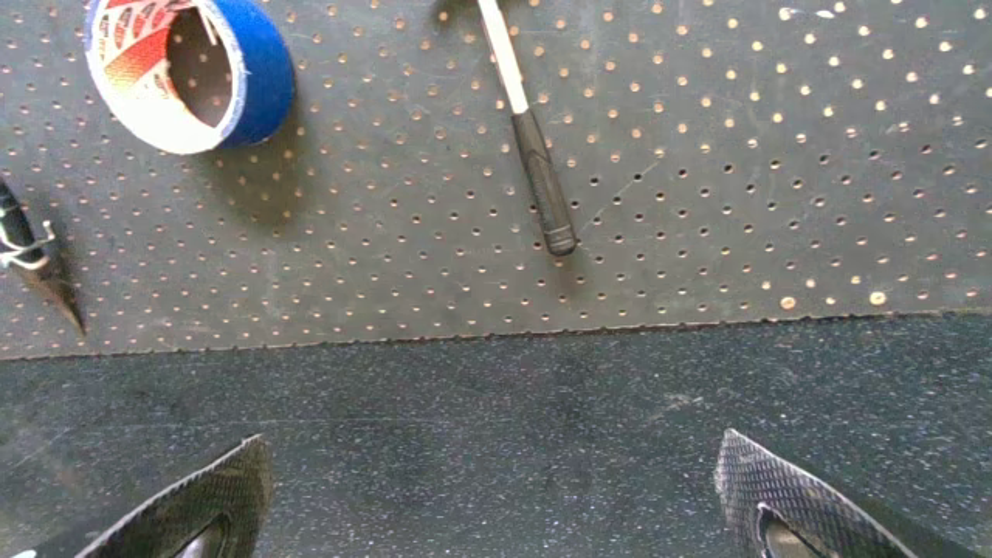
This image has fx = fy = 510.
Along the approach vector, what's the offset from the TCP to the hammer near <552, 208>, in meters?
About 0.228 meters, forward only.
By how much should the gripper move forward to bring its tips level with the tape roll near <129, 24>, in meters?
I'd say 0.249 meters.
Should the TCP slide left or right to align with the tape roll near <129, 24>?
I'd say left.
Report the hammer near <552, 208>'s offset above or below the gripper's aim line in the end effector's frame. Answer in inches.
The TCP, moving up or down in the gripper frame to center on the hammer near <552, 208>, needs to go 1.4 inches down.
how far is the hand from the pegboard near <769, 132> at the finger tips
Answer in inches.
About 10.3 inches straight-line.
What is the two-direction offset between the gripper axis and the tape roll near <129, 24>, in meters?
Go 0.215 meters to the left and 0.068 meters up.
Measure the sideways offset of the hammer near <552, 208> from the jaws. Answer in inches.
1.3 inches to the right, roughly.
